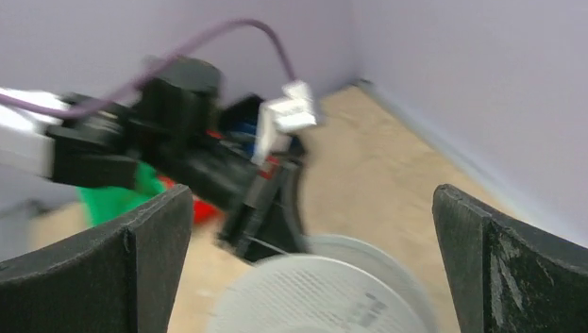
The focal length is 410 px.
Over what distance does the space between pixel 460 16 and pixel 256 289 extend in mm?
500

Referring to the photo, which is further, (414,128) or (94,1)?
(414,128)

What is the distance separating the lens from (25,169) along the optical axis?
14.39 inches

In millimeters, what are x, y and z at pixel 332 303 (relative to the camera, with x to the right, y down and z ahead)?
(30, 103, 311)

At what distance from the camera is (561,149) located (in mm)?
518

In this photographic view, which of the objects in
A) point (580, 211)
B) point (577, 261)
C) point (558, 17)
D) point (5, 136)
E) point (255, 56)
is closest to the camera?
point (577, 261)

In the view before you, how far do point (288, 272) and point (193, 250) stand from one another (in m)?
0.378

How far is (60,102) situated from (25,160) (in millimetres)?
59

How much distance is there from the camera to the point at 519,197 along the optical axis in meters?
0.619

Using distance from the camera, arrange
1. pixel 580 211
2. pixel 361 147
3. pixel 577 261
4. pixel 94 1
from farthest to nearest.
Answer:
pixel 361 147 > pixel 94 1 > pixel 580 211 > pixel 577 261

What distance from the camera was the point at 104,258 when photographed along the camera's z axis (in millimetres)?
91

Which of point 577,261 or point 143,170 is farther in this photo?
point 143,170

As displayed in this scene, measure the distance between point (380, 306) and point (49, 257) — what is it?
257 millimetres

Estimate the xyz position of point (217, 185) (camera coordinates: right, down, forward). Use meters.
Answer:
(-0.069, 0.017, 0.382)

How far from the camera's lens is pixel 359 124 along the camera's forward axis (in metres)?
0.825

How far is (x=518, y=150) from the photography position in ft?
1.937

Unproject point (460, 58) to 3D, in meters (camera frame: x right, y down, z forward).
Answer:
(0.264, -0.172, 0.629)

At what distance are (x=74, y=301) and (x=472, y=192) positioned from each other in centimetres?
65.8

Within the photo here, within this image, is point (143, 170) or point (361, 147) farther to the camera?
point (361, 147)

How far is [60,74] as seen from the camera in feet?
2.319

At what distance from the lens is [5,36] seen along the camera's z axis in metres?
0.641

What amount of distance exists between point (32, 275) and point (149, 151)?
0.337 m

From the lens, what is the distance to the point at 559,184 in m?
0.544
